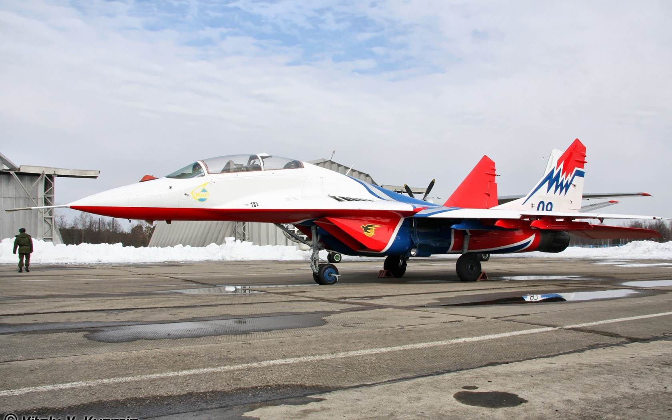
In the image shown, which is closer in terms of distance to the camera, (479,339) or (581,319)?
(479,339)

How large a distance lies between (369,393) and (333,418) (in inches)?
19.1

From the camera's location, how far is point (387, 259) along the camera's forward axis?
14.3 m

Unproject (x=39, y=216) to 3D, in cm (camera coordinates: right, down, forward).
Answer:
(-1898, 42, 3138)

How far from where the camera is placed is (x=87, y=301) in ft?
26.3

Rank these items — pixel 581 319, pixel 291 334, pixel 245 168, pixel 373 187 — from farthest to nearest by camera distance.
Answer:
1. pixel 373 187
2. pixel 245 168
3. pixel 581 319
4. pixel 291 334

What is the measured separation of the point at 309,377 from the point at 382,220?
27.8 ft

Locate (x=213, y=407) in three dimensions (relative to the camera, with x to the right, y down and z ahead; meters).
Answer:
(-0.73, 1.18, 2.93)

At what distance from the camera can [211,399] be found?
10.0ft

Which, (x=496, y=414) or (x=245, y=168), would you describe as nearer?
(x=496, y=414)

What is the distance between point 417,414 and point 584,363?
1895mm

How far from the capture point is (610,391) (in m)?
3.26

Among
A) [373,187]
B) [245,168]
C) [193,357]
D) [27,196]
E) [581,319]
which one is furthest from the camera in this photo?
[27,196]

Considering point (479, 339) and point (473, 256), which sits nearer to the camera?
point (479, 339)

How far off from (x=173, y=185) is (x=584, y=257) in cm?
2810

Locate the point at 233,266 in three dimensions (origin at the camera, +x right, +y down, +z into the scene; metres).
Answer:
(-4.28, 2.35, 20.47)

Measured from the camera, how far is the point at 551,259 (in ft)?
94.4

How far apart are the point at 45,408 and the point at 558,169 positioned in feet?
51.0

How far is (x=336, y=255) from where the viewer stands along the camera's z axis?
22234 millimetres

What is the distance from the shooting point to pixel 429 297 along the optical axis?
8.62 m

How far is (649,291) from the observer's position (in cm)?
972

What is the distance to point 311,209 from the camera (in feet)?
35.8

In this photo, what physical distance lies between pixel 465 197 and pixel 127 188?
10775mm
